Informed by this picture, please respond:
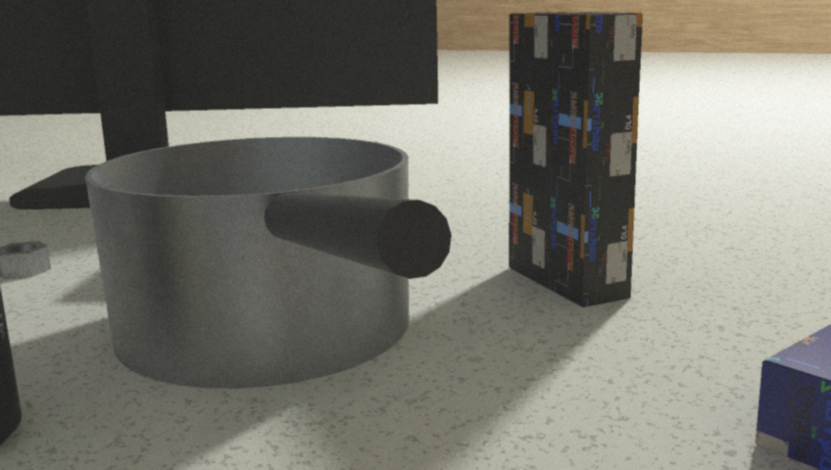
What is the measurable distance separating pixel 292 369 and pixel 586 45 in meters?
0.232

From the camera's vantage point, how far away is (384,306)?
0.444 meters

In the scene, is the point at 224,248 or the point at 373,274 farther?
the point at 373,274

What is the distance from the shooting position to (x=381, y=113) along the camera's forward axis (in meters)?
1.376

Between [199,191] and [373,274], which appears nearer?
[373,274]

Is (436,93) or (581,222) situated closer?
(581,222)

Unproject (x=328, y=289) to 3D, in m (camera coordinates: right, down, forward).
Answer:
(-0.042, 0.026, 0.413)

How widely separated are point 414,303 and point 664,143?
0.615 m

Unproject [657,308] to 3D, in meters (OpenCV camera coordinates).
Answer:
(0.141, 0.043, 0.500)

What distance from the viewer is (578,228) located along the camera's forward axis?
0.497 metres

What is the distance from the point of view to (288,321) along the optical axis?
1.337ft

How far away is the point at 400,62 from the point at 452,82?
100.7cm

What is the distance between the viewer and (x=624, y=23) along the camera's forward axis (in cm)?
47.0

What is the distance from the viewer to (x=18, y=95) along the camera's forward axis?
83.9cm

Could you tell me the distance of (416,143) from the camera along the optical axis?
1.084 meters

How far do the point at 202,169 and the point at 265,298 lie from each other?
6.51 inches

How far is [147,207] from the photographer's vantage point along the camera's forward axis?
15.51 inches
